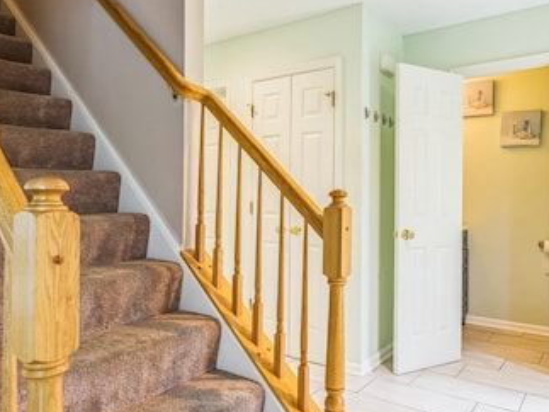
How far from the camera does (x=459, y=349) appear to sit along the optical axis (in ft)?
10.9

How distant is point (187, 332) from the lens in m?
1.85

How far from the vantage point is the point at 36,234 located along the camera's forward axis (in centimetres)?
78

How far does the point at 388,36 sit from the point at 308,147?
986mm

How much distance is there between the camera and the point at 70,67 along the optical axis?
272cm

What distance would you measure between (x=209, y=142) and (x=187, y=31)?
151 centimetres

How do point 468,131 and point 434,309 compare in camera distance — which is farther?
point 468,131

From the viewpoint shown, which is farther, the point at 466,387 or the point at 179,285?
the point at 466,387

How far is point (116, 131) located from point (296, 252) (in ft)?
4.96

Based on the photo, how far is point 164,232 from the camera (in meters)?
2.25

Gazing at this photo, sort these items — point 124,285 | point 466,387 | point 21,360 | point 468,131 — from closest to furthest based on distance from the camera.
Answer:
point 21,360 → point 124,285 → point 466,387 → point 468,131

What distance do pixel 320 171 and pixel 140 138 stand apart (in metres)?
1.32

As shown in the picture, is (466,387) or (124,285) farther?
(466,387)

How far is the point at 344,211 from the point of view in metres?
1.64

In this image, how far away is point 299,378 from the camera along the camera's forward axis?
1.81 m

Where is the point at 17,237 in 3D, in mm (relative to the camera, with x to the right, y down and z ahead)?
(-422, 51, 793)

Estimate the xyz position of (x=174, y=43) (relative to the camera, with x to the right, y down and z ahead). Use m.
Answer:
(-0.46, -0.75, 2.17)

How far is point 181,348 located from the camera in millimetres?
1802

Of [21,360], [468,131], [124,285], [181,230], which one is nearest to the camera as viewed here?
[21,360]

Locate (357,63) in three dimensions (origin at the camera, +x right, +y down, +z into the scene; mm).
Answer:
(546, -928, 3081)

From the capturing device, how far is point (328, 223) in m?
1.65

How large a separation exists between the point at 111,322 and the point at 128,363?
29cm

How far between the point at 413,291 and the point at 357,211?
2.16ft
